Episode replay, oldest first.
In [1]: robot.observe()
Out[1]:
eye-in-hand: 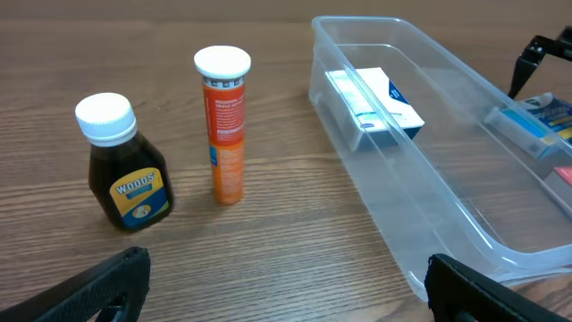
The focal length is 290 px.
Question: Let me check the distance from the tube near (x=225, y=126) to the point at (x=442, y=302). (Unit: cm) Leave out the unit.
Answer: 15.5

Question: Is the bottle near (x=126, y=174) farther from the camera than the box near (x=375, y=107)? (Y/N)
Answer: N

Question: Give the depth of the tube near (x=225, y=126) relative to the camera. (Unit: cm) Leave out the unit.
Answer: 19.5

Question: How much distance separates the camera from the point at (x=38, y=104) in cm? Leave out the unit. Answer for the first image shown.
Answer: 32.8

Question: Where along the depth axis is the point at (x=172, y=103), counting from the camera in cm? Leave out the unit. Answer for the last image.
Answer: 35.7

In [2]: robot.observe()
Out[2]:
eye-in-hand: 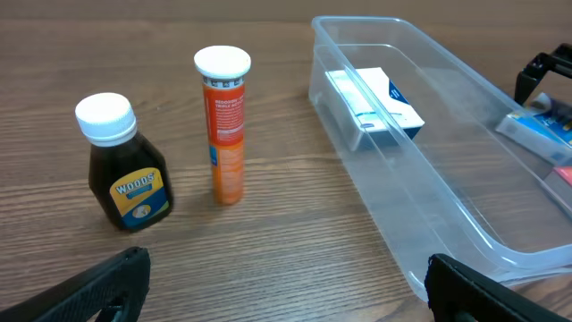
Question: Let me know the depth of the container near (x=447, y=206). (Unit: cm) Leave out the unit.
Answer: 17.6

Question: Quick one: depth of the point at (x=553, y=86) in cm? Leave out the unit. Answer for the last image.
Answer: 50.8

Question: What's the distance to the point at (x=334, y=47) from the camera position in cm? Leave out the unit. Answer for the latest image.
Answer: 28.8

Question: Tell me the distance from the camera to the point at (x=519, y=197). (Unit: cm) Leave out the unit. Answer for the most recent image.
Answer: 26.7

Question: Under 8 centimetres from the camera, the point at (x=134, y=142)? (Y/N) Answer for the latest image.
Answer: N

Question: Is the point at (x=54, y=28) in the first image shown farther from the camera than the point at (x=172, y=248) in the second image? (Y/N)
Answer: Y

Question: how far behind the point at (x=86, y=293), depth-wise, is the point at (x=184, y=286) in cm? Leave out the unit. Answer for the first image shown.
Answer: 14.5

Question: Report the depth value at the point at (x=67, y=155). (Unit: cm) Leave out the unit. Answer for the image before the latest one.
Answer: 28.1

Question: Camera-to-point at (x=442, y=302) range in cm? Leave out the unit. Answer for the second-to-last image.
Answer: 8.6

